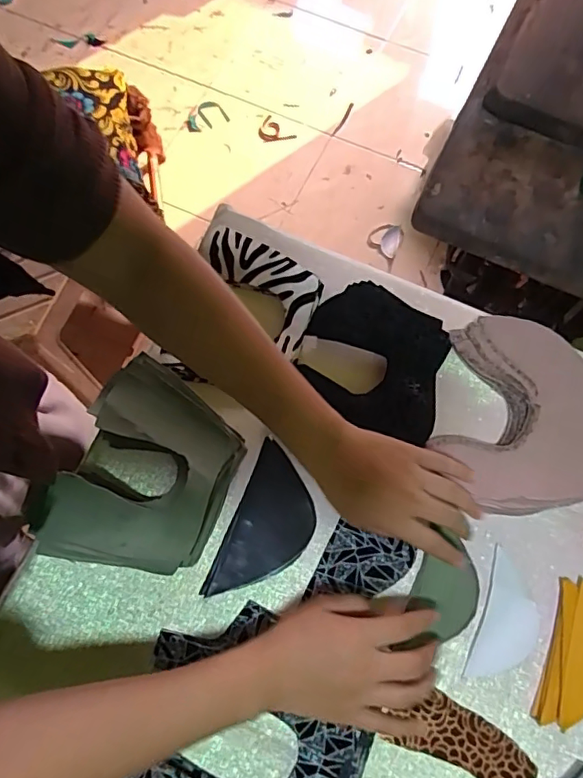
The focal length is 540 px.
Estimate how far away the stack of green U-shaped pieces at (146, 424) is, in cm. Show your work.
Endpoints: (166, 367), (43, 555)
Actual size ≈ 19.9 cm
Size in the image = √((166 - 43)² + (555 - 367)²) = 225 px
Distance from the camera = focal length · actual size / size in the image = 540 · 19.9 / 225 = 47.8 cm
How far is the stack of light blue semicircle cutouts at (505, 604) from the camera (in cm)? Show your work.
Endpoints: (500, 546), (466, 679)
Actual size ≈ 11.7 cm
Size in the image = √((500 - 466)² + (679 - 546)²) = 137 px
Distance from the camera = focal length · actual size / size in the image = 540 · 11.7 / 137 = 46.1 cm
